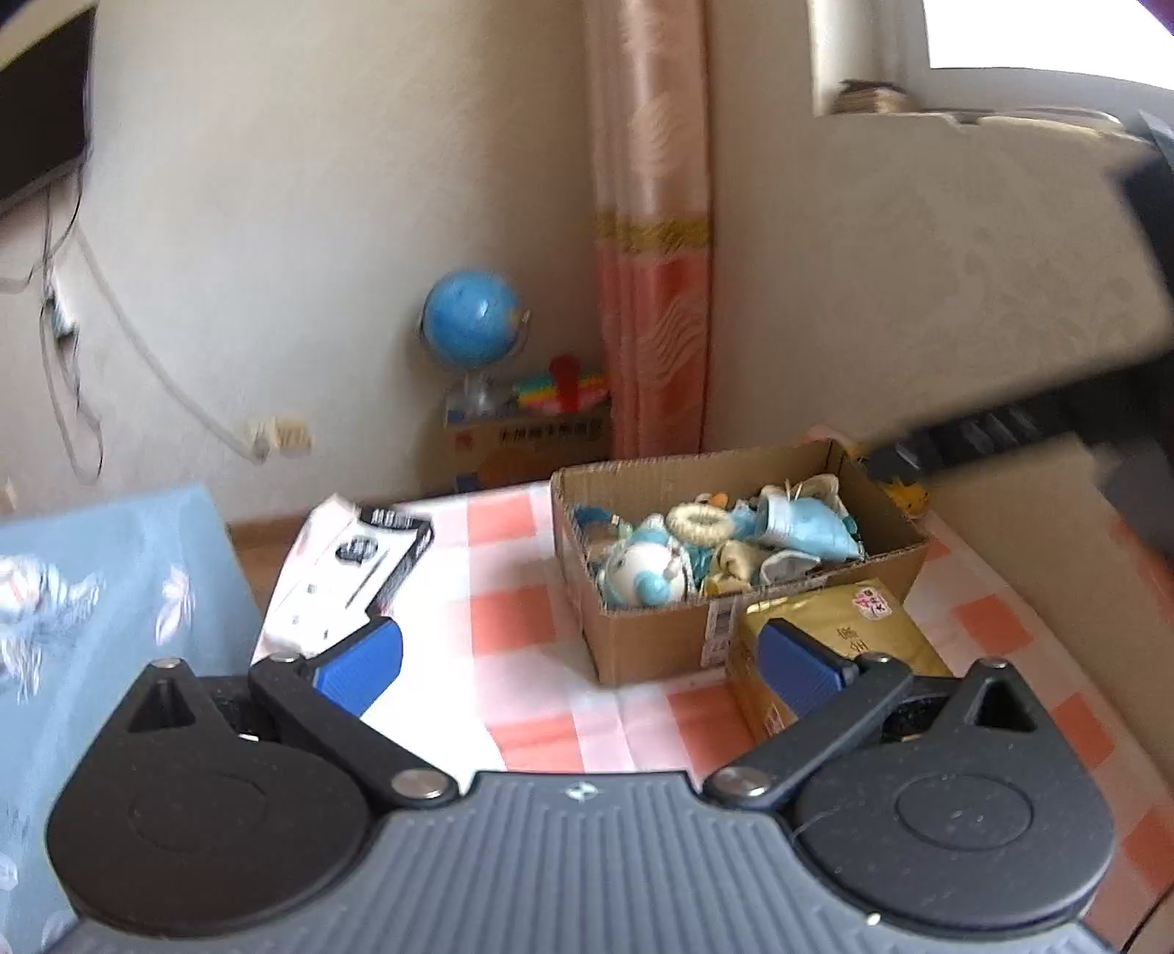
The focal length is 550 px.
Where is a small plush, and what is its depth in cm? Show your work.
Location: (646, 571)
Endpoints: (603, 600), (682, 547)
Size in pixels = sqrt((682 - 603)^2 + (600 - 547)^2) = 95 px
Real size ≈ 5.1 cm
Depth = focal length * real size / size in pixels = 550 * 5.1 / 95 = 29.5 cm
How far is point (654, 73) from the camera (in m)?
0.625
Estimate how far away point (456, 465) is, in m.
1.087
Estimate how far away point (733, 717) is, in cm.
28.2
